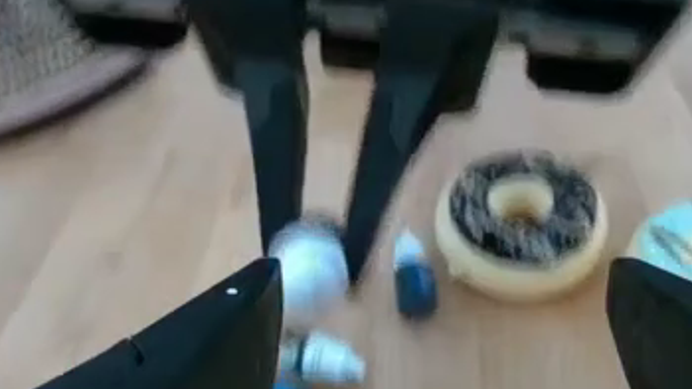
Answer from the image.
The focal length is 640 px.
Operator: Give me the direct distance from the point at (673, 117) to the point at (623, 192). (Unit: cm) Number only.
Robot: 7.7
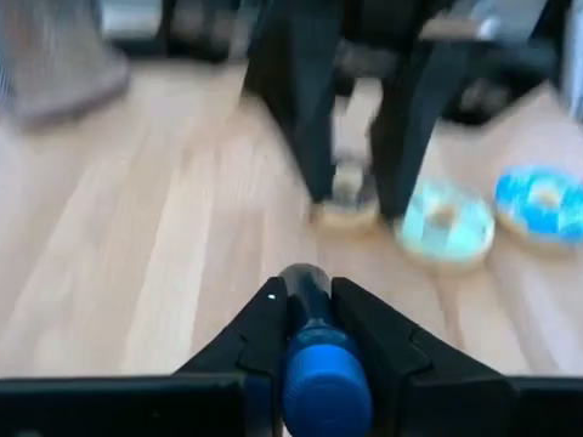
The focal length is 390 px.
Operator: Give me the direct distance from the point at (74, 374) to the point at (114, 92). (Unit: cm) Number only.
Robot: 36.8
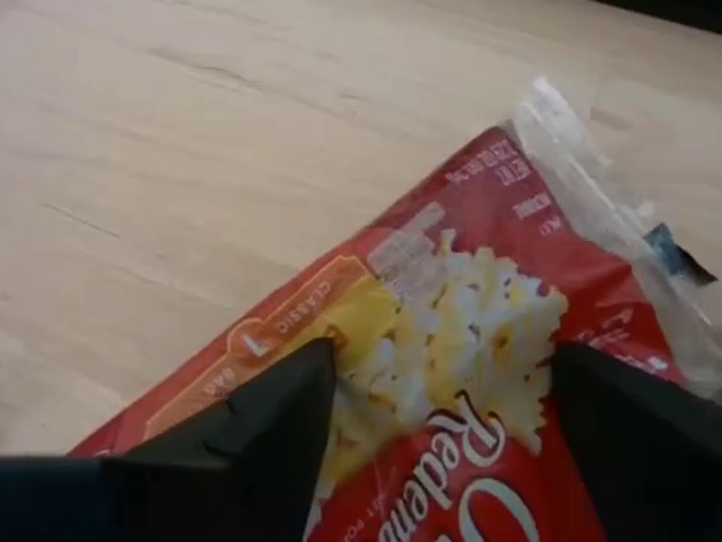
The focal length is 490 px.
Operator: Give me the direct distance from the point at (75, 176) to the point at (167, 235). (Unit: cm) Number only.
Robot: 2.9
